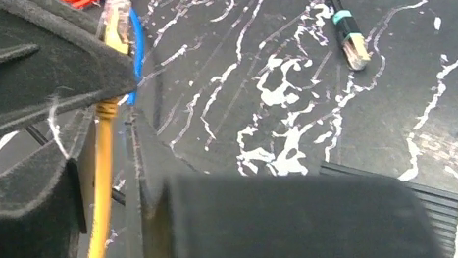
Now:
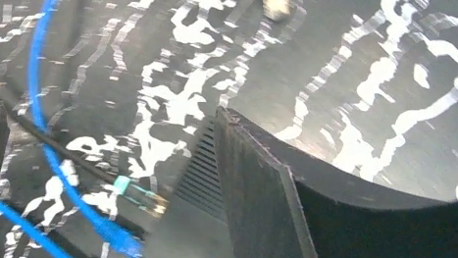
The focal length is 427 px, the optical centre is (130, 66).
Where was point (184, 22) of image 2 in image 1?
[266, 86]
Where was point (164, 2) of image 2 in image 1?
[245, 72]
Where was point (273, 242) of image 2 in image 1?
on the gripper
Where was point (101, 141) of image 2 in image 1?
hidden
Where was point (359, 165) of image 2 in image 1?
out of view
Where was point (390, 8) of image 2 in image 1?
out of view
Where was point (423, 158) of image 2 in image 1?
out of view
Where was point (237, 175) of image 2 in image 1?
on the gripper
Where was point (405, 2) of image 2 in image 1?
out of view
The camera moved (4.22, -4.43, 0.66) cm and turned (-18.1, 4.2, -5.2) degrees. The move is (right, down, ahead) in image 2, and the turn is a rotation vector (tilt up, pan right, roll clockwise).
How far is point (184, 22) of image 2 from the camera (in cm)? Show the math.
Same point in image 1: (266, 86)
Lens distortion: small
With the camera's turn undone = (266, 86) rotated by (18.1, -4.2, 5.2) degrees = (240, -39)
Parallax in y = -39 - 22 = -61 px
Pixels from centre = -39 - 66 = -105 px
Depth = (focal length · move down - pixels from centre · move ahead) / parallax = (427 · (-4.43) - (-105) · 0.66) / (-61) = (-1891.61 - (-69.3)) / (-61) = -1822.31 / (-61) = 29.9 cm
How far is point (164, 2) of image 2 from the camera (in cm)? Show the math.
Same point in image 1: (245, 72)
Lens distortion: small
With the camera's turn undone = (245, 72) rotated by (18.1, -4.2, 5.2) degrees = (221, -56)
Parallax in y = -56 - 2 = -58 px
Pixels from centre = -56 - 66 = -122 px
Depth = (focal length · move down - pixels from centre · move ahead) / parallax = (427 · (-4.43) - (-122) · 0.66) / (-58) = (-1891.61 - (-80.52)) / (-58) = -1811.09 / (-58) = 31.2 cm
